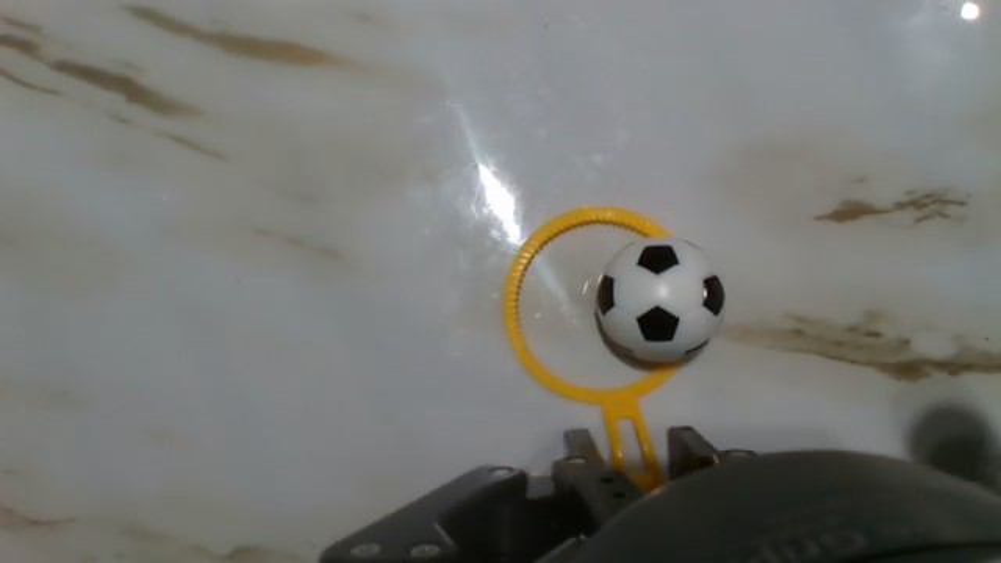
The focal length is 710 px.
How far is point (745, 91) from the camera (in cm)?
22.1
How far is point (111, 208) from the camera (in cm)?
22.2
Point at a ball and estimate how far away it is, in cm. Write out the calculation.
Location: (659, 311)
Edge pixels: (596, 300), (723, 300)
Size in the image = 723 - 596 = 127 px
Real size ≈ 3.4 cm
Distance = focal length * real size / size in the image = 710 * 3.4 / 127 = 19.0 cm
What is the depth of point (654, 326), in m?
0.19
